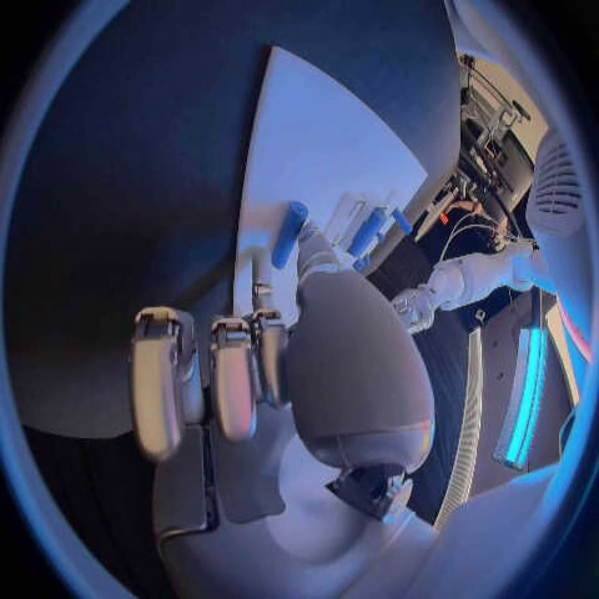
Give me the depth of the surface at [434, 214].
approximately 113.9 cm
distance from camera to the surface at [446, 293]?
approximately 33.6 cm
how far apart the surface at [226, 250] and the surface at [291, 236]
approximately 5.0 cm
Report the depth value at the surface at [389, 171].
approximately 17.0 cm
